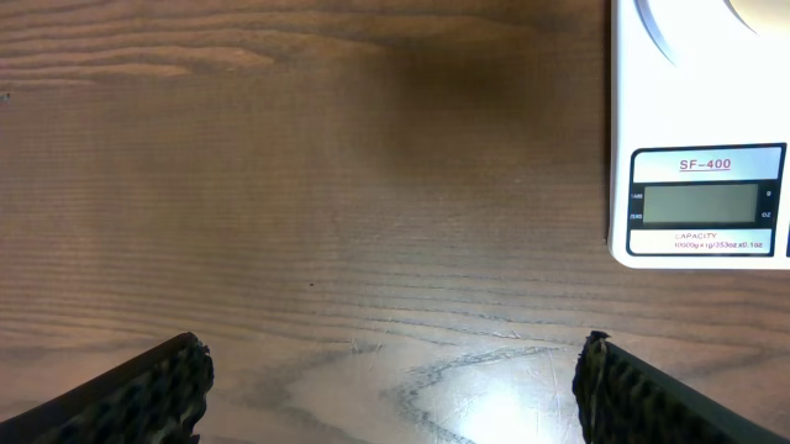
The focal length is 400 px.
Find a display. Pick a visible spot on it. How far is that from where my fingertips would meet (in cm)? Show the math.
Where the fingertips would meet: at (394, 364), depth ≈ 9.5 cm
Display: at (681, 204), depth ≈ 19.9 cm
Forward = object depth - fingertip depth = 19.9 - 9.5 = 10.4 cm
Right of the fingertips ≈ 14.3 cm
Down from the fingertips ≈ -4.3 cm
Straight-line distance = sqrt(forward^2 + right^2 + down^2) = sqrt(10.4^2 + 14.3^2 + (-4.3)^2) = 18.2 cm
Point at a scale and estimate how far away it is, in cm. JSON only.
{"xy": [700, 49], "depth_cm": 18.4}
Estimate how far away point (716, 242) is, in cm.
19.9
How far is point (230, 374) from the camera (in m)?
0.269
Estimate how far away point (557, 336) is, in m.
0.231
